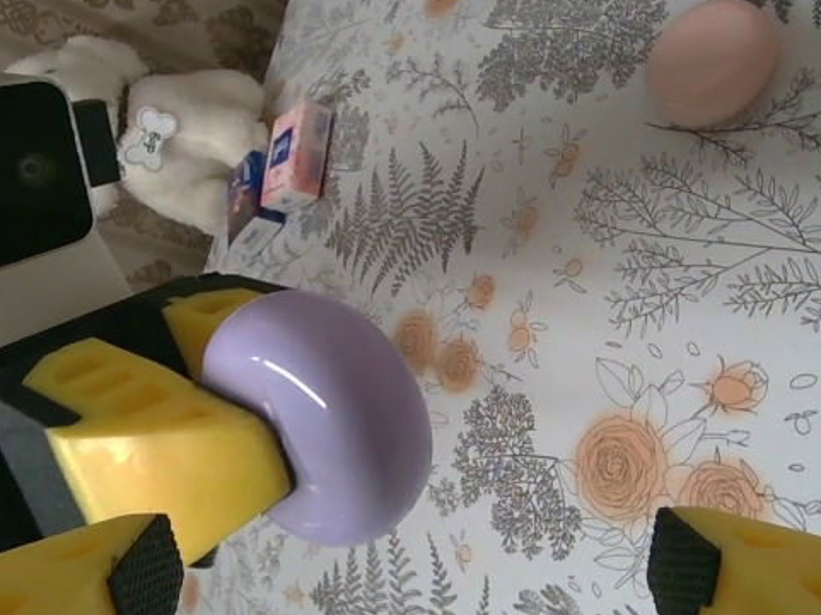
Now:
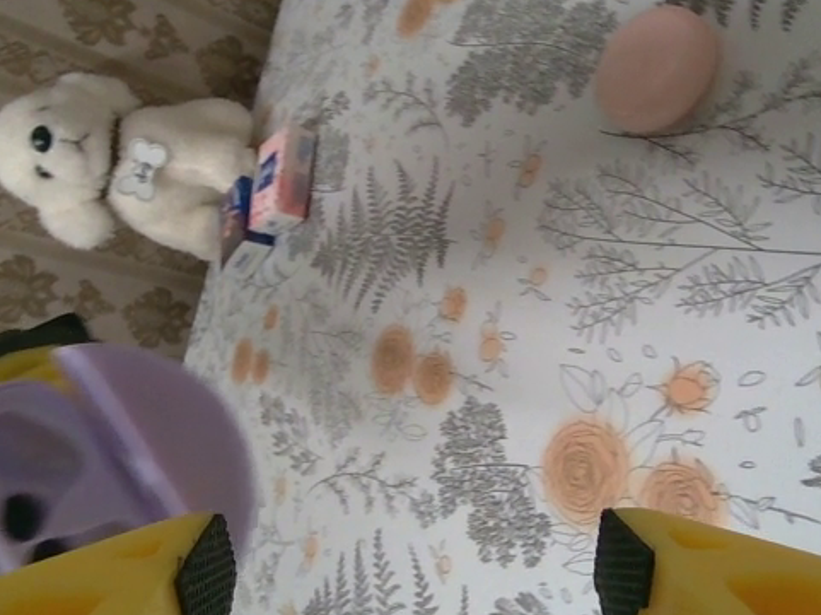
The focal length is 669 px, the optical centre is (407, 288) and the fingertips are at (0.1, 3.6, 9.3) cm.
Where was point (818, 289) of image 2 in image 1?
out of view
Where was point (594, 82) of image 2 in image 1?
[641, 73]
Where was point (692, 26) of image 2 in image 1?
[753, 20]
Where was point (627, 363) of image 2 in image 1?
[668, 359]
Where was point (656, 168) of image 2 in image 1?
[705, 163]
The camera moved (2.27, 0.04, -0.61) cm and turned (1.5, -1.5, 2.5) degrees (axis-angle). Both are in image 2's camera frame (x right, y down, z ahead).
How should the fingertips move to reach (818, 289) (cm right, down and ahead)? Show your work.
Match in image 1: out of view, so can't triangulate
Depth ≈ 20.5 cm
Right of the camera = (x − centre x) × depth ÷ focal length = (818 − 407) × 20.5 ÷ 669 = 12.6 cm
Down from the camera = (y − centre y) × depth ÷ focal length = (289 − 288) × 20.5 ÷ 669 = 0.0 cm
From the fingertips = (right, down, depth) − fingertips = (12.6, 0.0, 20.5) − (0.1, 3.6, 9.3) = (12.5, -3.6, 11.2) cm
Between the fingers? no
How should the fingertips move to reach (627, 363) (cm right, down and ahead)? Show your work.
Match in image 1: (668, 359)
Lens distortion: small
Corrected for the turn = (668, 359) rotated by (-1.5, 1.5, -2.5) degrees = (692, 366)
Parallax in x = 692 − 627 = 65 px
Pixels from centre = 692 − 407 = 285 px
Depth = (focal length × move right − pixels from centre × move ahead) ÷ parallax = (669 × 2.27 − 285 × (-0.61)) ÷ 65 = (1518.63 − (-173.85)) ÷ 65 = 1692.48 ÷ 65 = 26.0 cm
Right of the camera = (x − centre x) × depth ÷ focal length = (627 − 407) × 26.0 ÷ 669 = 8.6 cm
Down from the camera = (y − centre y) × depth ÷ focal length = (363 − 288) × 26.0 ÷ 669 = 2.9 cm
From the fingertips = (right, down, depth) − fingertips = (8.6, 2.9, 26.0) − (0.1, 3.6, 9.3) = (8.5, -0.7, 16.7) cm
Between the fingers? no
